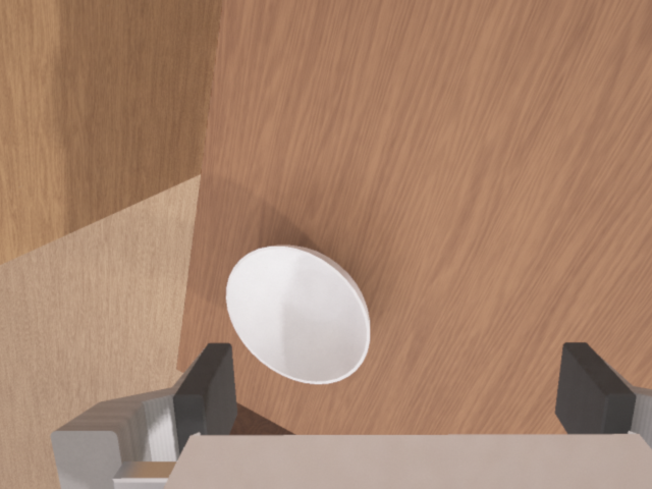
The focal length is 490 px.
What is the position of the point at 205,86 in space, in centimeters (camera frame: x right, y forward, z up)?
(-25.8, 108.8, 34.1)

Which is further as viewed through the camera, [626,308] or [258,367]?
[258,367]

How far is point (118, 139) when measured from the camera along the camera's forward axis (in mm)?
926

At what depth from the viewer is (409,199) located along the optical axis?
45.7 centimetres

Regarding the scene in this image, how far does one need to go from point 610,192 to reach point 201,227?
1.383 ft

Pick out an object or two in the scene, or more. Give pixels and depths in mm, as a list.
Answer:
- bowl (299, 313): 566 mm

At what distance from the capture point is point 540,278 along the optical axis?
1.426ft

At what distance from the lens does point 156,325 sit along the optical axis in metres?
2.10

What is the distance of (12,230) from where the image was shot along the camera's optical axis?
0.81m

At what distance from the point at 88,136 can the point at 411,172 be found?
0.64m

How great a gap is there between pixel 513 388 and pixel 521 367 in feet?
0.09

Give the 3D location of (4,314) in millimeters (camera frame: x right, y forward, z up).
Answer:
(-1551, 2531, -338)

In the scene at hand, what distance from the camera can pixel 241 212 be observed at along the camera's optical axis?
546 mm

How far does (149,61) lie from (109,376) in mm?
1884

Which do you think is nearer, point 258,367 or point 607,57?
point 607,57

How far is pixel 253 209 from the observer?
0.54 meters

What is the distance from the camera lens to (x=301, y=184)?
0.50 meters

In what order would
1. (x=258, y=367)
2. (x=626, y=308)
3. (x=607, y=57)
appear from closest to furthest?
(x=607, y=57) → (x=626, y=308) → (x=258, y=367)
